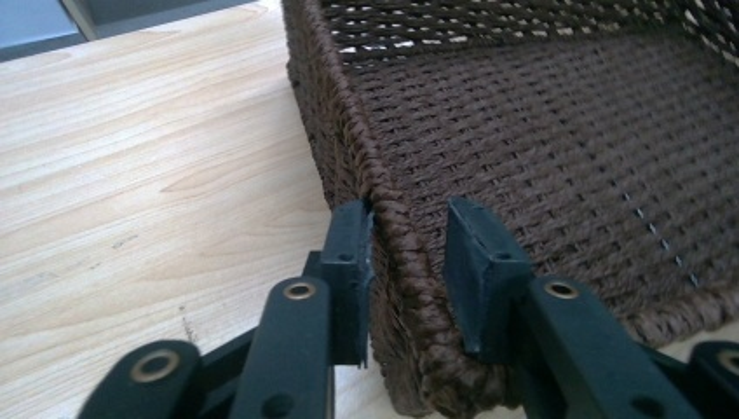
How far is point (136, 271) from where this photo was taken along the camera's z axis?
20.9 centimetres

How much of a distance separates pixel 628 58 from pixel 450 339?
35.4 cm

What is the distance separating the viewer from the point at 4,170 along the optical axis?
0.790ft

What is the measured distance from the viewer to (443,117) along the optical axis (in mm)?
262

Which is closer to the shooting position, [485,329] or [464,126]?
[485,329]

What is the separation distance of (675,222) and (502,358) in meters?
0.225

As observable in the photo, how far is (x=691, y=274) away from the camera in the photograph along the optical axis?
0.697ft

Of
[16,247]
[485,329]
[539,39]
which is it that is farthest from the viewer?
[539,39]

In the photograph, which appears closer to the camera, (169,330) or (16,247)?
(169,330)

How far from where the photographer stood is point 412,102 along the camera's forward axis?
26.7 centimetres

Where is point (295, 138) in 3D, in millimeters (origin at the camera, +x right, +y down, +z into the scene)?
(-53, -50, 268)

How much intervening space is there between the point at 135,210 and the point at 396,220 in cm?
19.9

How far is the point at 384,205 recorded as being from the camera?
0.344ft

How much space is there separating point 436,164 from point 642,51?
24.6cm

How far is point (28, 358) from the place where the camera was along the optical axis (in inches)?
7.16

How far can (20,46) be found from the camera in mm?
1143

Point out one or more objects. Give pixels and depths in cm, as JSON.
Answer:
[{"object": "basket wall", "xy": [393, 254], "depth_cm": 9.4}]

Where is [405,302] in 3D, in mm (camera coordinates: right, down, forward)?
(8, 22, 89)
